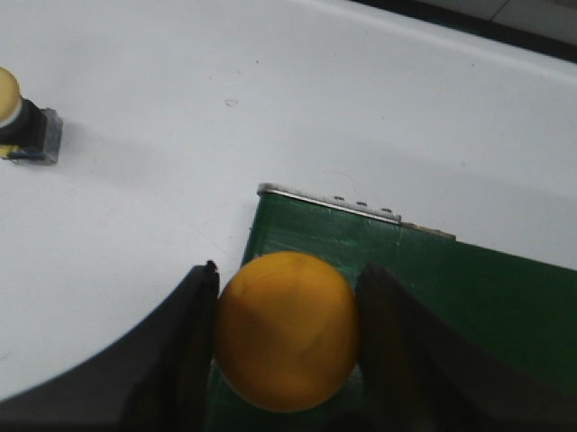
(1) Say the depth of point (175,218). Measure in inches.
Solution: About 11.9 inches
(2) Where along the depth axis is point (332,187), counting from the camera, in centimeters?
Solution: About 32.0 centimeters
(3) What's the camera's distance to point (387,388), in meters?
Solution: About 0.097 meters
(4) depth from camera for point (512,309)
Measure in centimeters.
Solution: About 24.1 centimeters
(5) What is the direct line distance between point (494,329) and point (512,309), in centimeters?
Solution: About 1.6 centimeters
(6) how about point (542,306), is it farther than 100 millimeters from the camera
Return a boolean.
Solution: True
